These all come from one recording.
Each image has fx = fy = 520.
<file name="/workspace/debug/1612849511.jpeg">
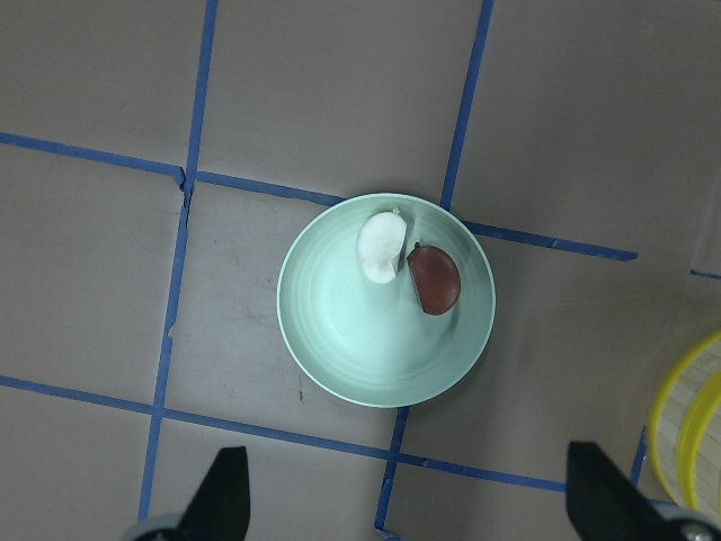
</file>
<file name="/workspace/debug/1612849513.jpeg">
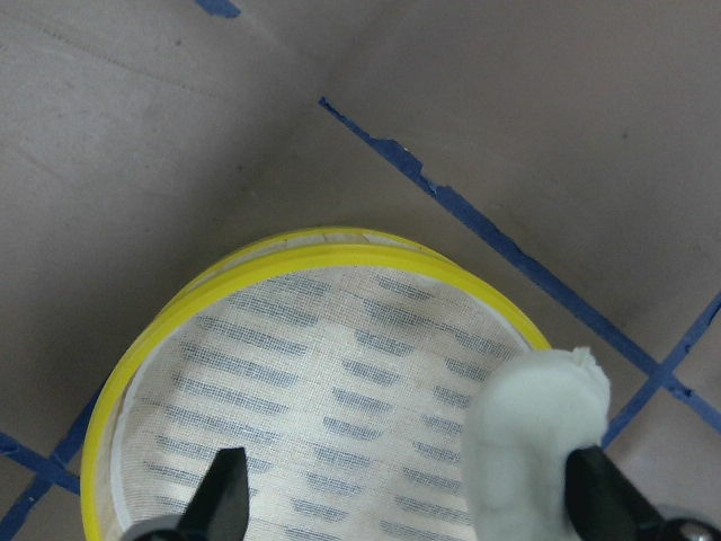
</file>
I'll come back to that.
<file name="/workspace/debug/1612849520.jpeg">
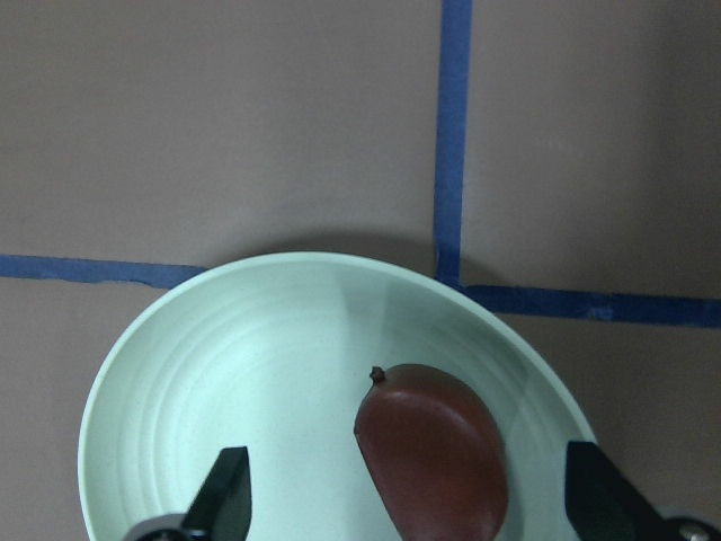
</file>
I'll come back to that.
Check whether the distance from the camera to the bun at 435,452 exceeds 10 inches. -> no
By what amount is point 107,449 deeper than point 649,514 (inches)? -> 3.8
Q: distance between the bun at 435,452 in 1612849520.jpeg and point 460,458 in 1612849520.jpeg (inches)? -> 0.3
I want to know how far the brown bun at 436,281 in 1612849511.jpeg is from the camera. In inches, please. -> 18.1
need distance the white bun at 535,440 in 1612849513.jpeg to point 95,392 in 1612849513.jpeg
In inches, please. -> 8.4
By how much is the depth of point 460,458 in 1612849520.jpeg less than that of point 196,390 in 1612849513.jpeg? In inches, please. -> 3.1
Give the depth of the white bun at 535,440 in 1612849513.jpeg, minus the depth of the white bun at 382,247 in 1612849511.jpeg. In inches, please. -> -11.2
